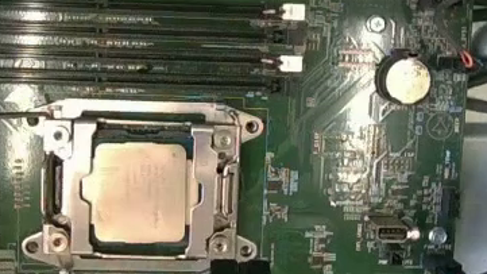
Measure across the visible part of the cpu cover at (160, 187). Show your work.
Real span ≈ 8.3 cm
Opposite edges: (42, 184), (238, 189)
Span in pixels = √((238 - 42)² + (189 - 184)²) = 196 px
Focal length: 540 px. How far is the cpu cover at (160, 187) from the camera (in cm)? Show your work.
Distance from the camera = focal length · real span / span in pixels = 540 · 8.3 / 196 = 22.9 cm
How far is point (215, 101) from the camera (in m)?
0.230
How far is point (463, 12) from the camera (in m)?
0.234
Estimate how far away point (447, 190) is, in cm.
23.8
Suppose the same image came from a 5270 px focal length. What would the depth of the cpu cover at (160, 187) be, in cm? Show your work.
Distance from the camera = focal length · real span / span in pixels = 5270 · 8.3 / 196 = 223.2 cm
